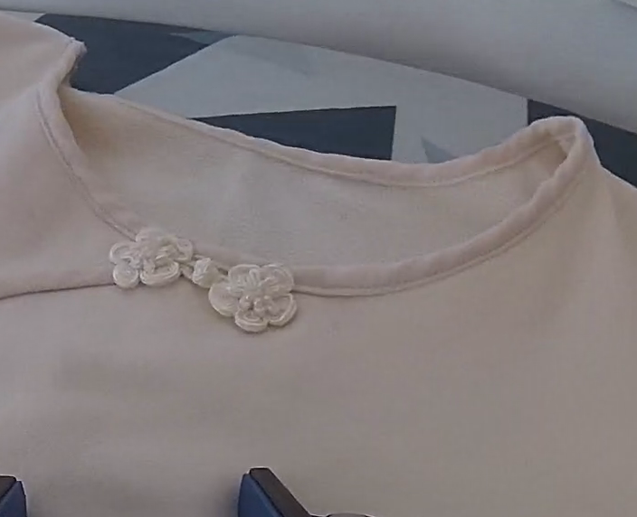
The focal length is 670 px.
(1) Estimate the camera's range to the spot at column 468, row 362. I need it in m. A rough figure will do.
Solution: It's about 0.20 m away.
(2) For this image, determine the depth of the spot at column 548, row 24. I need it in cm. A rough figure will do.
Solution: Depth: 32 cm.
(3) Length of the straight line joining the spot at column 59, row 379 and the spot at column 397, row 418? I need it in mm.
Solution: Somewhere around 95 mm.
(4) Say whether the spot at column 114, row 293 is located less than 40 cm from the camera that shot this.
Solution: Yes.
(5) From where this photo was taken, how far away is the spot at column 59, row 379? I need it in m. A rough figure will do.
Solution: About 0.18 m from the camera.
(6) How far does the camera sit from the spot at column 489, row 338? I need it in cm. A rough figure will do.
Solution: 20 cm from the camera.
